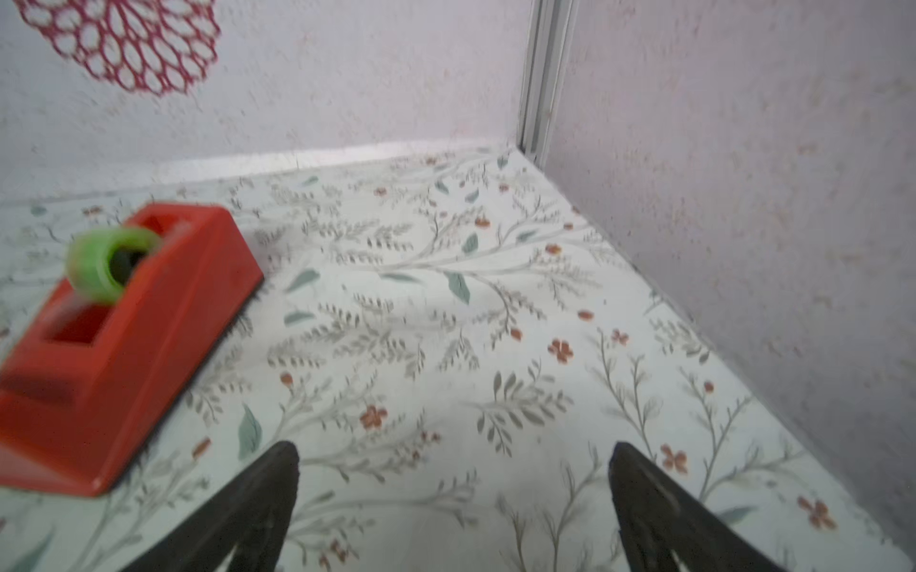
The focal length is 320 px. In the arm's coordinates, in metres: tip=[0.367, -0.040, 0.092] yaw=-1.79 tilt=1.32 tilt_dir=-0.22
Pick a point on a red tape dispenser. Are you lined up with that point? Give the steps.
Red tape dispenser: at (113, 346)
Going straight down, the gripper lands at: (456, 537)
Gap right in the picture ≈ -0.166 m
Gap up in the picture ≈ 0.060 m
Picture right, in the arm's axes = (cos(yaw), sin(yaw)) = (cos(-1.79), sin(-1.79)) = (-0.217, -0.976)
Picture up, in the arm's axes = (-sin(yaw), cos(yaw)) = (0.976, -0.217)
Move = gap right × picture right + gap up × picture up = -0.166 × (-0.217, -0.976) + 0.060 × (0.976, -0.217) = (0.095, 0.149) m
New position = tip + move = (0.367, -0.040) + (0.095, 0.149) = (0.462, 0.109) m
Distance to move = √(0.095² + 0.149²) = 0.177 m
Lined up (within 0.02 m)? 0.177 ≥ 0.02, so no
